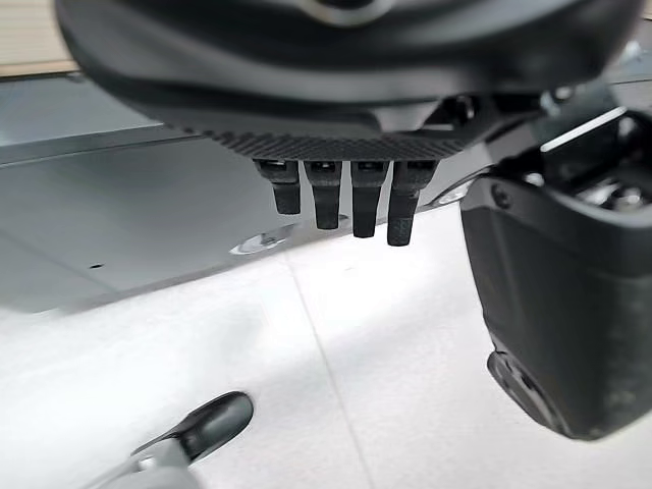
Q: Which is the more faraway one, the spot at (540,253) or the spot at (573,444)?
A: spot at (573,444)
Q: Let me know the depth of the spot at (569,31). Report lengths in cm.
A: 4.5
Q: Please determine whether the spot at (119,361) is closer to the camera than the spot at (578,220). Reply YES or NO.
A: NO
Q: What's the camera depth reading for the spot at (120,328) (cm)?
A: 47.3
